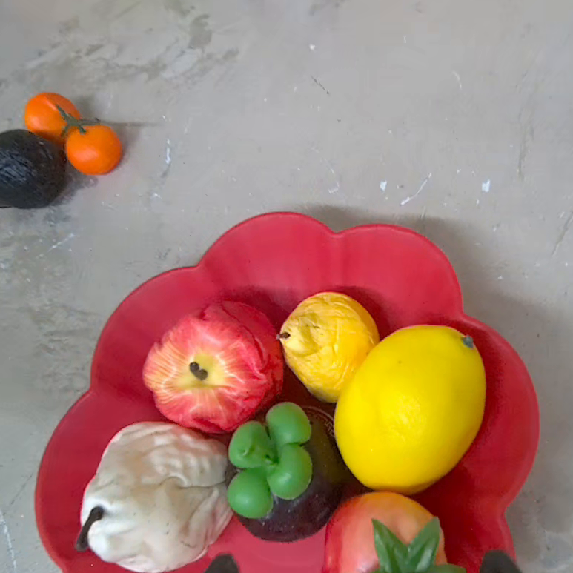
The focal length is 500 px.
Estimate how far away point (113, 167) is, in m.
0.429
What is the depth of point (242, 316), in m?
0.267
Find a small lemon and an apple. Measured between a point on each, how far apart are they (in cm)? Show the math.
Small lemon: pixel (327, 346), depth ≈ 25.8 cm
Apple: pixel (213, 368), depth ≈ 25.0 cm
Offset in the image plane ≈ 5.7 cm
Depth offset = 25.8 - 25.0 = 0.8 cm
Total distance = sqrt(offset in the image plane^2 + depth offset^2) = sqrt(5.7^2 + 0.8^2) = 5.8 cm
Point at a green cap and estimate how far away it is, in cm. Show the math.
Position in the image: (284, 479)
Edge pixels: (230, 460), (310, 460)
Span in pixels = 310 - 230 = 80 px
Actual span ≈ 3.7 cm
Distance from the camera = focal length * actual span / span in pixels = 500 * 3.7 / 80 = 23.1 cm
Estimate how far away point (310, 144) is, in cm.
39.1
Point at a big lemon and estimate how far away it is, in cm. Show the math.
Position in the image: (406, 407)
Edge pixels: (357, 477), (470, 335)
Span in pixels = sqrt((470 - 357)^2 + (477 - 335)^2) = 181 px
Actual span ≈ 8.1 cm
Distance from the camera = focal length * actual span / span in pixels = 500 * 8.1 / 181 = 22.4 cm
